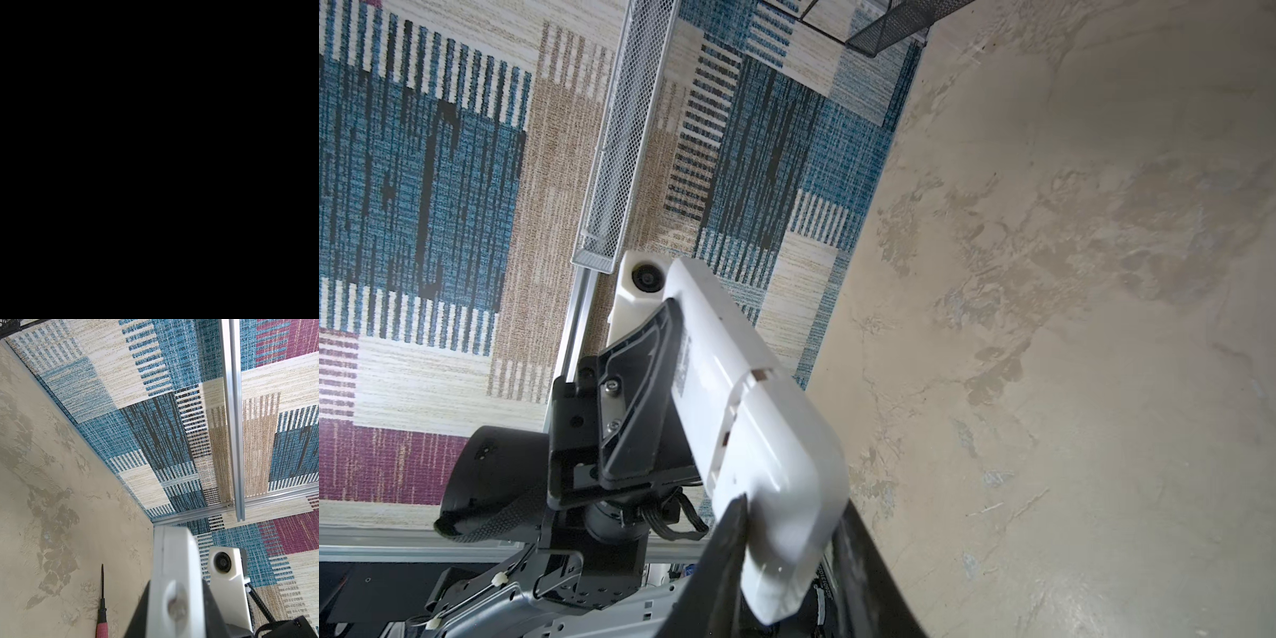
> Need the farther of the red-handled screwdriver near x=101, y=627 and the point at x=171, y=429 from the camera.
point at x=171, y=429
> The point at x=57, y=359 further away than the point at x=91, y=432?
no
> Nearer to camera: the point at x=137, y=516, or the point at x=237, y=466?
point at x=237, y=466
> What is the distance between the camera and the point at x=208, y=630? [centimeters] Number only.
6.4
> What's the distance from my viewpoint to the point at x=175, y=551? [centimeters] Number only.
7.4
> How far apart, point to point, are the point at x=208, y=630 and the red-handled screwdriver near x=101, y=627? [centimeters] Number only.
46.7
